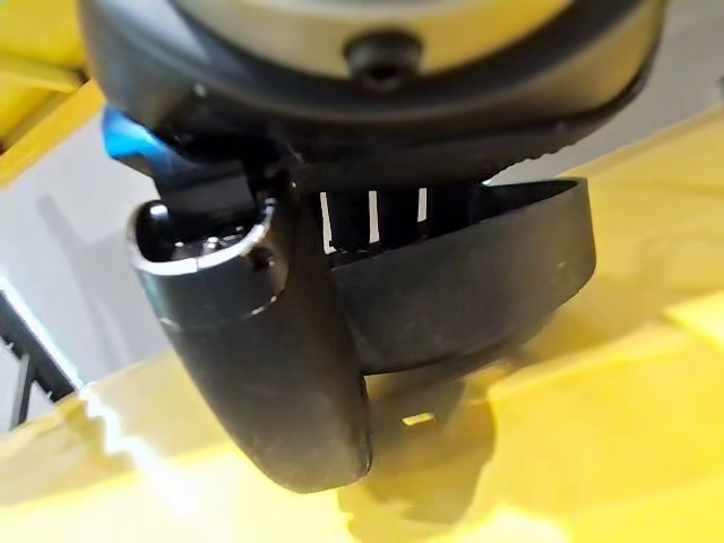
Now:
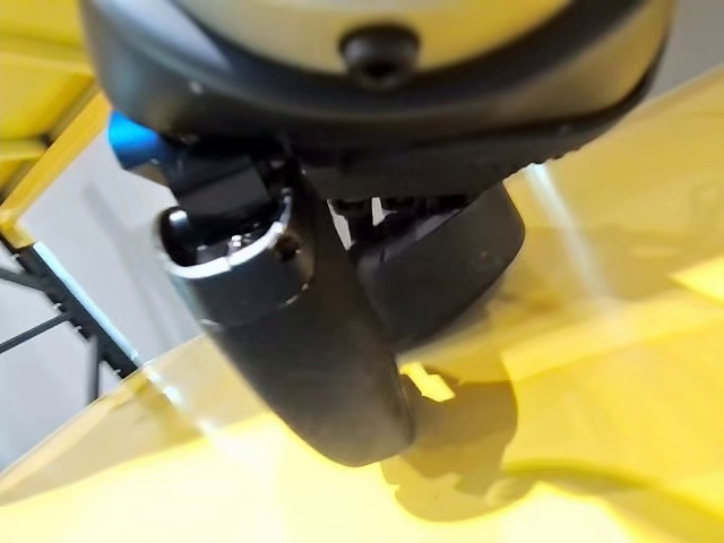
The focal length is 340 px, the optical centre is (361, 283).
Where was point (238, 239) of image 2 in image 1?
moved
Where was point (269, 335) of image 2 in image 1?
on the gripper
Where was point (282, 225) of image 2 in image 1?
moved
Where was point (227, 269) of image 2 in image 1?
moved
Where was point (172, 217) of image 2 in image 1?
on the gripper
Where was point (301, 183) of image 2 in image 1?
on the gripper
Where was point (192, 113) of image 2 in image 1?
on the gripper
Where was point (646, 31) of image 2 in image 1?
on the gripper
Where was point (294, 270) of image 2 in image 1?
on the gripper
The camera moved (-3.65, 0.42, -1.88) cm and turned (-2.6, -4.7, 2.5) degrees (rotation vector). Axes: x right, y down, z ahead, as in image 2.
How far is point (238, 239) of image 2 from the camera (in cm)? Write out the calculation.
Match in image 1: it moved, so can't triangulate
Estimated depth ≈ 6.1 cm
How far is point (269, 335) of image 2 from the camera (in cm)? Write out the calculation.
Match in image 1: it moves with the camera, so can't triangulate
Estimated depth ≈ 6.4 cm
